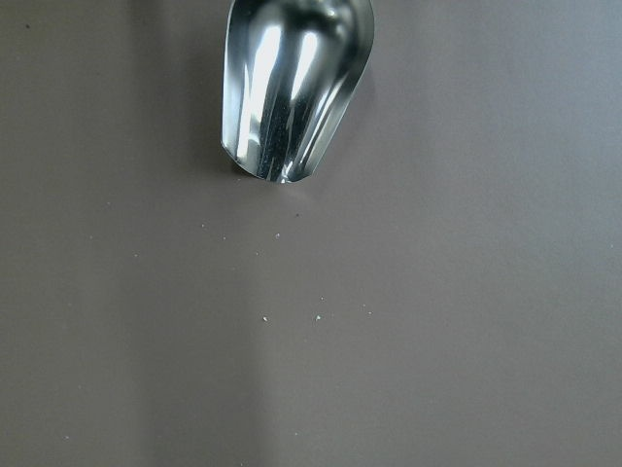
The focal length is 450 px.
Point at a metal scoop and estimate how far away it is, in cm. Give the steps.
Position in the image: (296, 53)
Edges: (223, 87), (351, 92)
Size in the image = sqrt((351 - 223)^2 + (92 - 87)^2) = 128 px
Real size: about 8.8 cm
Distance = focal length * real size / size in the image = 450 * 8.8 / 128 = 30.9 cm
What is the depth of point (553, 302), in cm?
33.0
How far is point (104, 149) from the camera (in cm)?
33.5
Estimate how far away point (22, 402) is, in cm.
33.4
